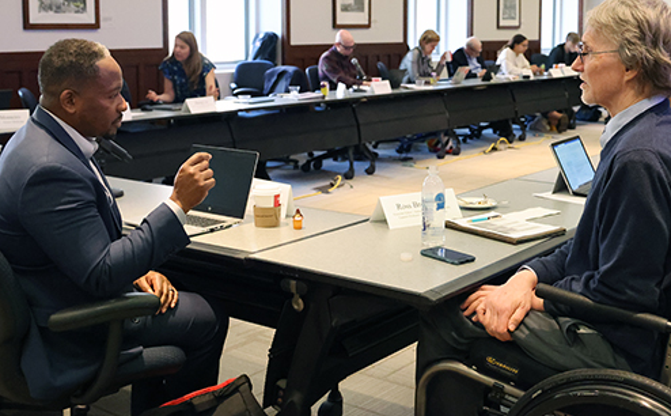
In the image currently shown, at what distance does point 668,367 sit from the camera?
1.96m

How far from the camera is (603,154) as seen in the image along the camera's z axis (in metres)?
2.12

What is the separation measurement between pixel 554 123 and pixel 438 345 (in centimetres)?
945

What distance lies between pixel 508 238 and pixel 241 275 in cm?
88

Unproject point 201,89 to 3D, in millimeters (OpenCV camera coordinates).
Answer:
(-1141, -1015, 7476)

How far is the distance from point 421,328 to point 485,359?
0.19 m

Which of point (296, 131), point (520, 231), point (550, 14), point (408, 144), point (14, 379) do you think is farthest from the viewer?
point (550, 14)

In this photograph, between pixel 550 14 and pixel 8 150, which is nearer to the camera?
pixel 8 150

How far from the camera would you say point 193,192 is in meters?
2.34

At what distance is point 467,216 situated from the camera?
2.92 meters

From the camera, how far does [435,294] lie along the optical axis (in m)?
2.11

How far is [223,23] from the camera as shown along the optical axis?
1020 centimetres

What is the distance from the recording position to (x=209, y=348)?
8.34 feet

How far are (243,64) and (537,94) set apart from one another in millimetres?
3677

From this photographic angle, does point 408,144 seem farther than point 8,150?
Yes

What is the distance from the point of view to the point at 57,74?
2.27m

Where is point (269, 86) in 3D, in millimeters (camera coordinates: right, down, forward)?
(-648, -1196, 8622)

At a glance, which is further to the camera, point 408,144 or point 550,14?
point 550,14

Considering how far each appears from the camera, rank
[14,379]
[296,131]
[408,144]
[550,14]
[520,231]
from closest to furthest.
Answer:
1. [14,379]
2. [520,231]
3. [296,131]
4. [408,144]
5. [550,14]

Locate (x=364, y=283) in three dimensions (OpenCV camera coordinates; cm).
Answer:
(7, 19, 219)

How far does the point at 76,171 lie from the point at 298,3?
337 inches

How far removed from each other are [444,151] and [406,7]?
3.77 m

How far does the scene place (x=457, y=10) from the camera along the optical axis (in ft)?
44.4
